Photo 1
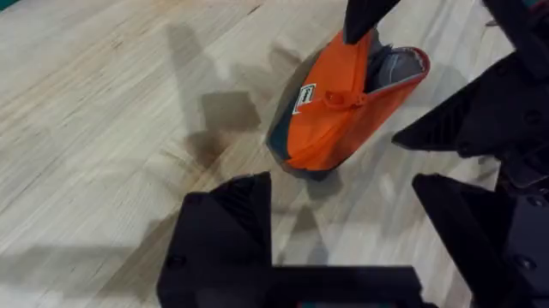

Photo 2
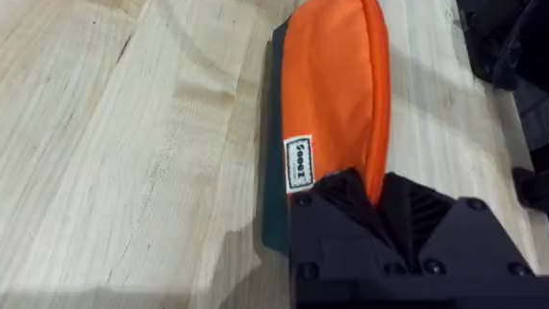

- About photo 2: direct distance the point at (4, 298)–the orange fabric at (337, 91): 206 millimeters
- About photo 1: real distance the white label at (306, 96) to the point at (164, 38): 163 millimeters
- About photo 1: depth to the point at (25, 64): 267 millimeters
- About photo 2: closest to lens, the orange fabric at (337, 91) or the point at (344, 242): the point at (344, 242)
